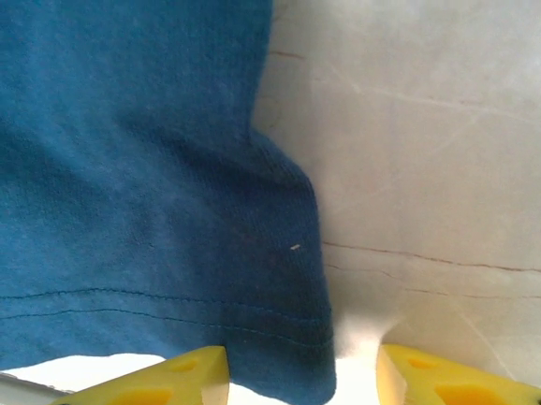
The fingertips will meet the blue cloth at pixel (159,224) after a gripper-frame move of 3 centimeters to the left, 4 centimeters up and 1 centimeter forward.
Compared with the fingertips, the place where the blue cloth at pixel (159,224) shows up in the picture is higher.
